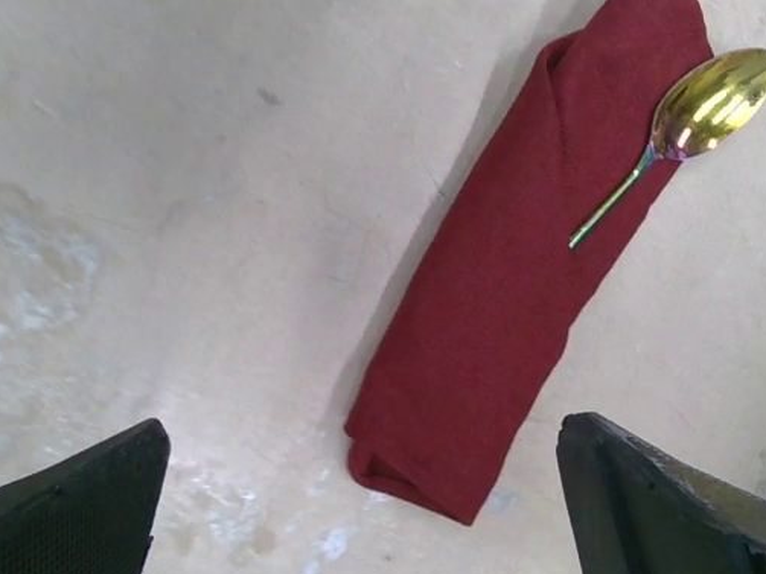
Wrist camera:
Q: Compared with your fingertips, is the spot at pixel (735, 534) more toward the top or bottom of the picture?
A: Bottom.
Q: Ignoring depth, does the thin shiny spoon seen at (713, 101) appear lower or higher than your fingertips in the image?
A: Higher.
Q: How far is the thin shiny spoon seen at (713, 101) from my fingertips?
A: About 26 cm.
